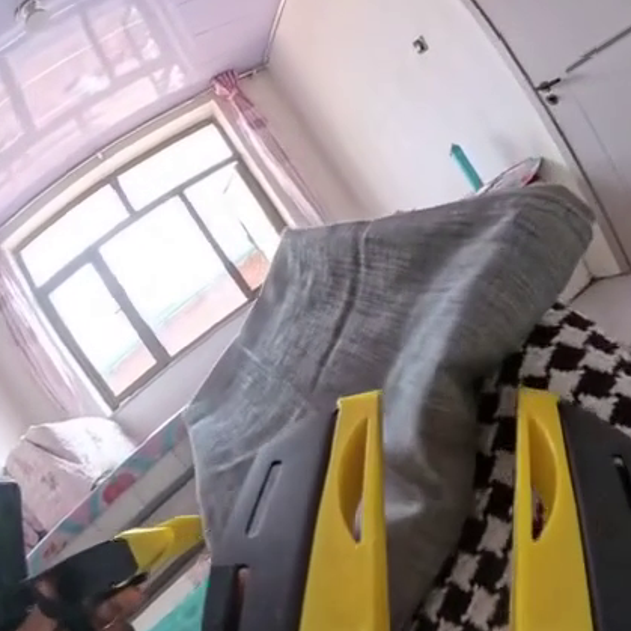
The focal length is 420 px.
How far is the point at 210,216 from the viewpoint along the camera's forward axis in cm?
557.8

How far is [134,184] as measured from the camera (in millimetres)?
5385

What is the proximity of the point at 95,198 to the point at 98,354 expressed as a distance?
1936 millimetres

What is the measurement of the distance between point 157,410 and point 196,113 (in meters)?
3.777

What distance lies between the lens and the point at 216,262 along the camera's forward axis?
550.7 cm

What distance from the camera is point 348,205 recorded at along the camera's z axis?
17.974 feet

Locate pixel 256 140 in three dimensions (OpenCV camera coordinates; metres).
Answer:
(-0.818, -2.190, 5.329)

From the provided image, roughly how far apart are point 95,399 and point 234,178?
319.5 centimetres

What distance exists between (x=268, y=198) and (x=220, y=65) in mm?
1897

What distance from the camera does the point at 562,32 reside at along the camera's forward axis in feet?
7.335

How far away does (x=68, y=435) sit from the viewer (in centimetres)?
391.7

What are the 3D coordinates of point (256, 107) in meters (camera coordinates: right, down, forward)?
(-0.890, -2.723, 5.475)

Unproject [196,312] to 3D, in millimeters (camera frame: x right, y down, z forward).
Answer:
(-1491, -72, 5384)

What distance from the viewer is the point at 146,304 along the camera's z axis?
523.6 cm

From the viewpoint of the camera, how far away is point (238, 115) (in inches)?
209.50

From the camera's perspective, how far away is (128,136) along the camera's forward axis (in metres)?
5.258

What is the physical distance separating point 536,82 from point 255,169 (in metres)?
3.741

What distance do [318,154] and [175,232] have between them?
80.36 inches
